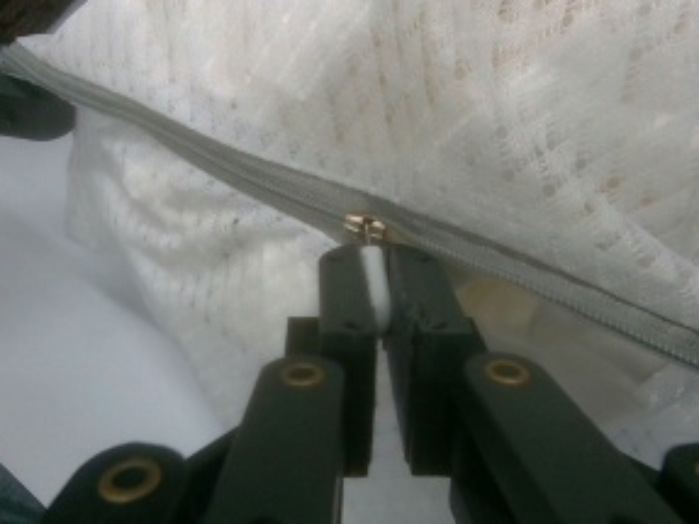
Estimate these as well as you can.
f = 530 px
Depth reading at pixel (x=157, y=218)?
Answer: Depth: 5.2 inches.
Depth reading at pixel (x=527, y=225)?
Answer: Depth: 3.4 inches.
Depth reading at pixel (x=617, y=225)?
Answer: Depth: 3.2 inches.
